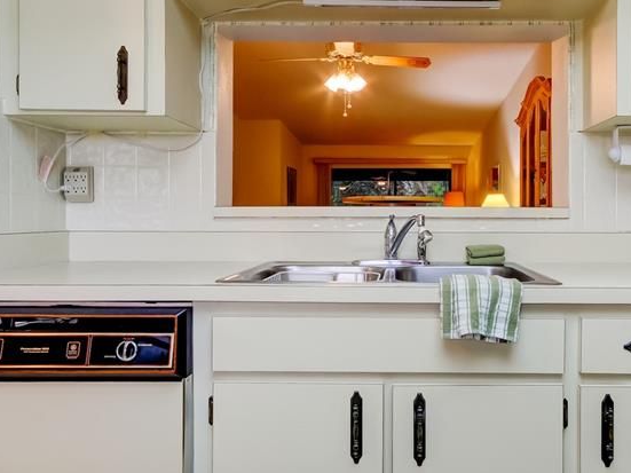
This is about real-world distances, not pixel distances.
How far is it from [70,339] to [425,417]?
82cm

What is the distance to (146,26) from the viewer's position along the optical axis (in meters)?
1.65

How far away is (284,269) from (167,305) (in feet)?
1.66

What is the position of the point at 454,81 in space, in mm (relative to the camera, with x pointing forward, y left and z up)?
(4936, -1253, 1390)

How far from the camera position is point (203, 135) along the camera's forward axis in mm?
1996

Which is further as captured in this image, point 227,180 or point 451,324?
point 227,180

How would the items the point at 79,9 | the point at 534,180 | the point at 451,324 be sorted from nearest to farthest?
the point at 451,324 < the point at 79,9 < the point at 534,180

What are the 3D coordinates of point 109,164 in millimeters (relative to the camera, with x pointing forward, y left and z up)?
(2030, 694, 251)

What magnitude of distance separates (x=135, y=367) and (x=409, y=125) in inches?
235

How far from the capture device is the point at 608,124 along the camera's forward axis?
166 cm

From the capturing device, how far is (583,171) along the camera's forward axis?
183cm

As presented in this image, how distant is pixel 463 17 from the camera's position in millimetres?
1822

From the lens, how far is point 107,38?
165cm

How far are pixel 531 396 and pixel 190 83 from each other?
1388 mm

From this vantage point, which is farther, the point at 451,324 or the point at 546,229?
the point at 546,229

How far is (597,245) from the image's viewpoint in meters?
1.82

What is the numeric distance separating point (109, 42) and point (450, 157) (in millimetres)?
7140

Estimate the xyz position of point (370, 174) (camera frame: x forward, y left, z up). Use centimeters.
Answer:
(877, -88, 97)

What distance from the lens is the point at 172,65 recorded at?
1719 millimetres

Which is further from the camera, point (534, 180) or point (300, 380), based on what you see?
point (534, 180)

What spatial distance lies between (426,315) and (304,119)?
5.67 metres

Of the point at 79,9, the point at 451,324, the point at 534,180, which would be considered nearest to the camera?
the point at 451,324

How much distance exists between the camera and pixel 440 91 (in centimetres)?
527
